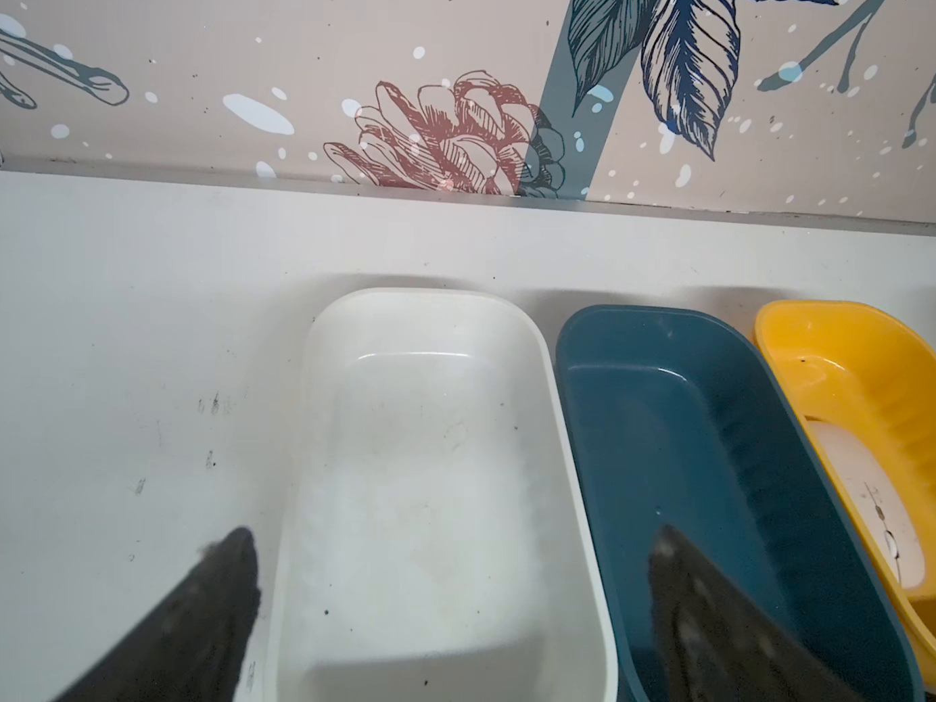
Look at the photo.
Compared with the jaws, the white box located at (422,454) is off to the left.
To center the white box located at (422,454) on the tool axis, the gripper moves 1.9 centimetres left and 15.6 centimetres down.
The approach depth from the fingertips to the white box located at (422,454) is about 17.5 centimetres.
